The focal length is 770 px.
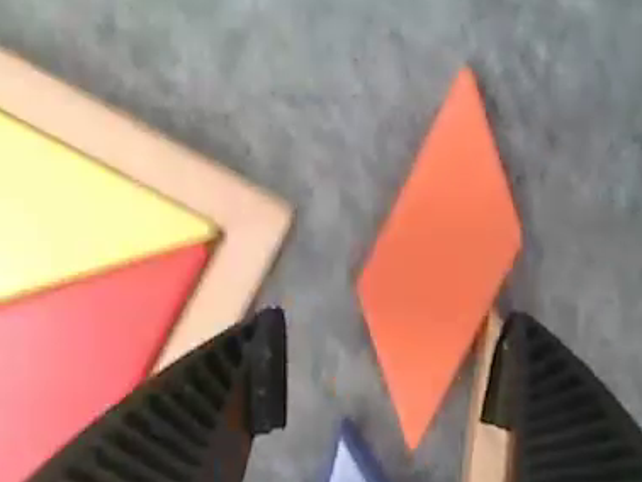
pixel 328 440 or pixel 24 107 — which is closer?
pixel 24 107

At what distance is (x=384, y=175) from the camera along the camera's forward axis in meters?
0.156

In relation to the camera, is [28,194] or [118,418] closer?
[118,418]

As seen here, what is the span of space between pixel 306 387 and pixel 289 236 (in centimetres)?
3.2

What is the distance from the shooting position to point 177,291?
5.82 inches

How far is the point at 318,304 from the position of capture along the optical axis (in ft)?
0.522

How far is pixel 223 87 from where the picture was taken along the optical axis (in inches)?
5.99

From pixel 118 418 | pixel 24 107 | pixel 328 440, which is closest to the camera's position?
pixel 118 418

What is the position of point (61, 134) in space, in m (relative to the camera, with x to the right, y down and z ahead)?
(-0.048, -0.020, 0.142)

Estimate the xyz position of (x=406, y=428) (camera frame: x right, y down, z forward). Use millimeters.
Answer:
(17, 38, 160)

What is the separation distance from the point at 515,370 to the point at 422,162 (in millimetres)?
52

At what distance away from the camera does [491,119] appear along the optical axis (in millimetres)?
156

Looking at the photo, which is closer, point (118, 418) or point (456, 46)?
point (118, 418)

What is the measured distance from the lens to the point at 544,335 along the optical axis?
12.3cm

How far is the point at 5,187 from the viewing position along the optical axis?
0.144 m

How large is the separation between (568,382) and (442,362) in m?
0.048

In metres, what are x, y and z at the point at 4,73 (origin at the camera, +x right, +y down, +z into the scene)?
(-0.058, -0.031, 0.141)

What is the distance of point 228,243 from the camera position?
147 mm

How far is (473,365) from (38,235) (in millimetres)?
91

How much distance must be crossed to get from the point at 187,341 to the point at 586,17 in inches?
4.01

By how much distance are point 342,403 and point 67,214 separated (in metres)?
0.067

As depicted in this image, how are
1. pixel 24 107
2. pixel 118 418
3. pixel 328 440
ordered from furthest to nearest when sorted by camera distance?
pixel 328 440 > pixel 24 107 > pixel 118 418

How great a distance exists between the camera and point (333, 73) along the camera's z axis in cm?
15.3
